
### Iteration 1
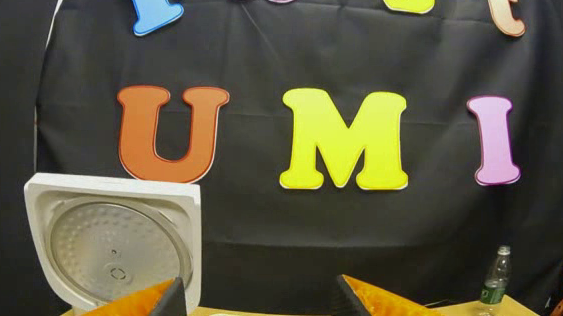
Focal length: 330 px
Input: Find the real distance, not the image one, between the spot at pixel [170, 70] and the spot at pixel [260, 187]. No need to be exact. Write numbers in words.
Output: Four hundred sixteen millimetres
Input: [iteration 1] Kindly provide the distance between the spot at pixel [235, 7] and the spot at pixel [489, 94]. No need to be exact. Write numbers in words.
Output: Seven hundred seventy-seven millimetres
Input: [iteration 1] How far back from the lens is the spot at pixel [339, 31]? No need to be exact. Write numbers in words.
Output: Seven hundred seventy-three millimetres

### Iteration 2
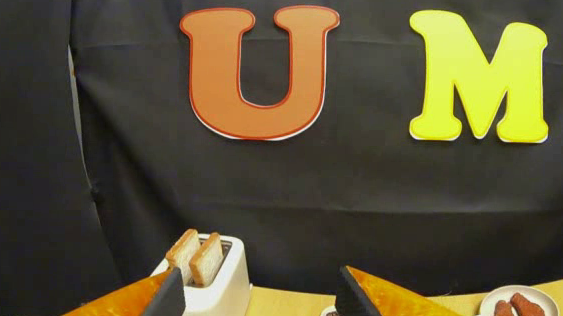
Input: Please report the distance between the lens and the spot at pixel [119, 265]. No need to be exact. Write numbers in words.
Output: Six hundred ninety-three millimetres
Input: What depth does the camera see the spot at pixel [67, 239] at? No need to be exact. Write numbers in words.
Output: Five hundred forty-five millimetres

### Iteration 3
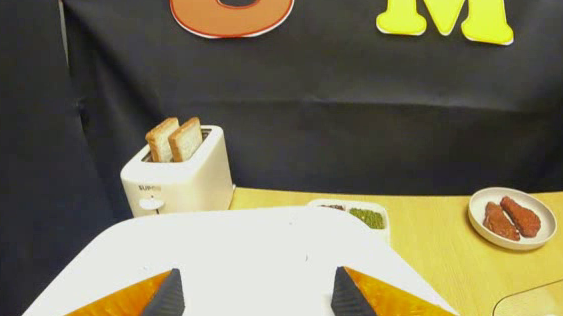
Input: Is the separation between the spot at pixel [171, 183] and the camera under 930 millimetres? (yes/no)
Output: Yes
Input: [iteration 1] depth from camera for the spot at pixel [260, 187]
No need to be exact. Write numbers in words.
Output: Seven hundred fifty-nine millimetres
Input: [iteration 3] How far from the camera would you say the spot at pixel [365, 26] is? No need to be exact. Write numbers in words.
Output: Five hundred fifty-eight millimetres
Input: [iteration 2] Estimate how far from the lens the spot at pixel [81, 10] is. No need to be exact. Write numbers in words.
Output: Five hundred twenty-one millimetres
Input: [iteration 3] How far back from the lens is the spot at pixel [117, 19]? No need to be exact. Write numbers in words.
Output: Five hundred fifty-seven millimetres
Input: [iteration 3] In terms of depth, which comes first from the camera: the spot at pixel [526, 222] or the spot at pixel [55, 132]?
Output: The spot at pixel [526, 222]
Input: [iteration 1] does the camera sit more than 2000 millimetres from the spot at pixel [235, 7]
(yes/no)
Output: No
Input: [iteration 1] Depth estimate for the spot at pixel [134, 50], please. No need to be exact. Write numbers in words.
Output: Seven hundred sixty-seven millimetres
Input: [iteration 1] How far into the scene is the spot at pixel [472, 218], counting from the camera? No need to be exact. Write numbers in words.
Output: Seven hundred forty-six millimetres
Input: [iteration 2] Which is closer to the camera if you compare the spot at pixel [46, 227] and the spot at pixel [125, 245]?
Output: The spot at pixel [46, 227]
